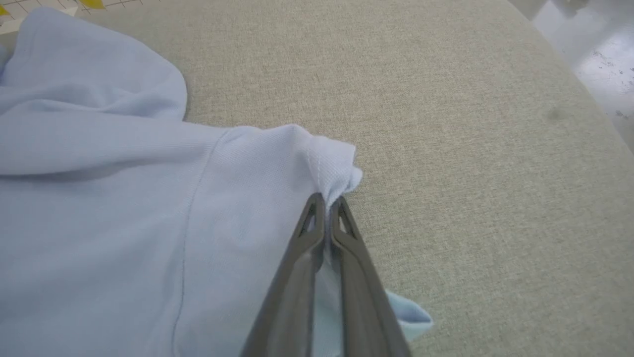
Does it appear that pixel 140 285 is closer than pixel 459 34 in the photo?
Yes

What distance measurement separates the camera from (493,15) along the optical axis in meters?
0.230

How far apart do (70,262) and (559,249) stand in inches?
10.45

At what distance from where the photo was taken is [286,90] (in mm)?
175

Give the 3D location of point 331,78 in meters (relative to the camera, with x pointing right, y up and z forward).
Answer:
(0.010, 0.073, 0.181)

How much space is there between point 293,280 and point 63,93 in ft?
0.697

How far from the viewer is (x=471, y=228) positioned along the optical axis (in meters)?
0.141

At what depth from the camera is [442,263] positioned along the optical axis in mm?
133

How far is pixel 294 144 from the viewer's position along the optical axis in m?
0.136

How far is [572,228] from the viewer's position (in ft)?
0.466

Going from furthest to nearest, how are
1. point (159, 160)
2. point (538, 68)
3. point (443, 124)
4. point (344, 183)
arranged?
point (538, 68)
point (443, 124)
point (159, 160)
point (344, 183)

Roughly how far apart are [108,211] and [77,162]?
0.033m

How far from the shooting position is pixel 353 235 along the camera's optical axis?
8.7 cm

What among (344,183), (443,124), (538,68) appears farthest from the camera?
(538,68)

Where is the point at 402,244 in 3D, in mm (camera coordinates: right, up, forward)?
(46, -36, 134)

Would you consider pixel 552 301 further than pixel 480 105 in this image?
No

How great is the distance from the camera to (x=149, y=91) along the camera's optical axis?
16.0cm

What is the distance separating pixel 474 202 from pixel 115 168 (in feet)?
0.695

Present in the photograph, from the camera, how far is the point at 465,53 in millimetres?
200

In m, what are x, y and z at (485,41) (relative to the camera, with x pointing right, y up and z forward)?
(0.145, 0.119, 0.209)

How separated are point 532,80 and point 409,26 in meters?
0.109

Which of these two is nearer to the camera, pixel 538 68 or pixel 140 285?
pixel 140 285

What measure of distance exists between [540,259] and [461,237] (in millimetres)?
46
